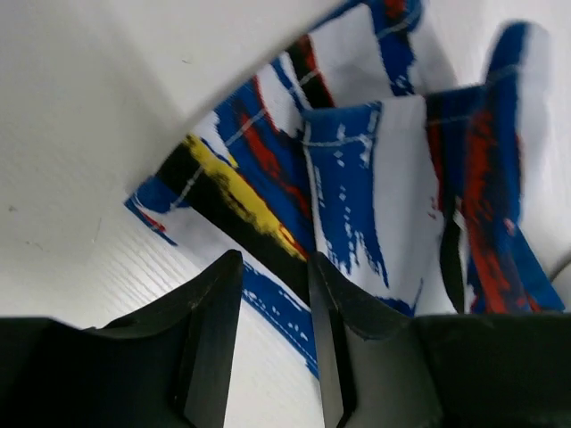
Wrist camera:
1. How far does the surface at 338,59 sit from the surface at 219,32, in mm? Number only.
50
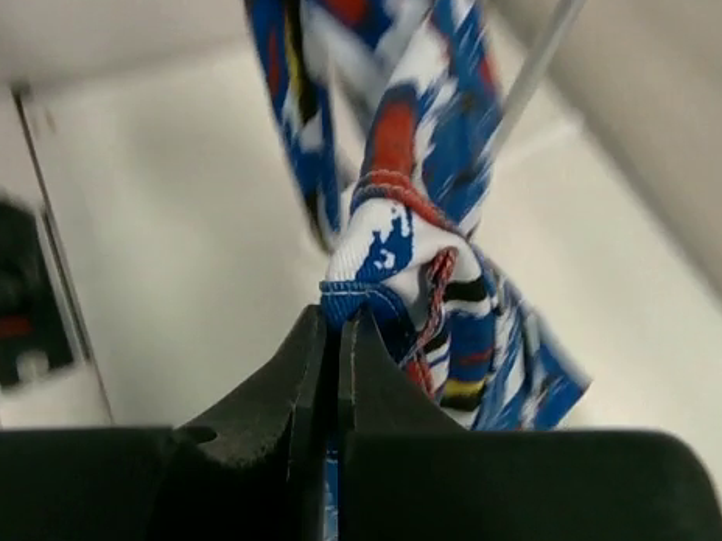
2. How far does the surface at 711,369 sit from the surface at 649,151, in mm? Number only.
297
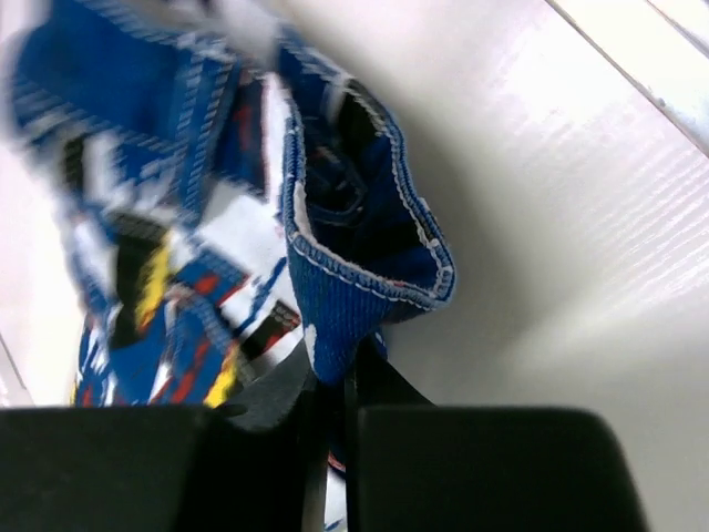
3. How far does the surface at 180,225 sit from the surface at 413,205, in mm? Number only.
126
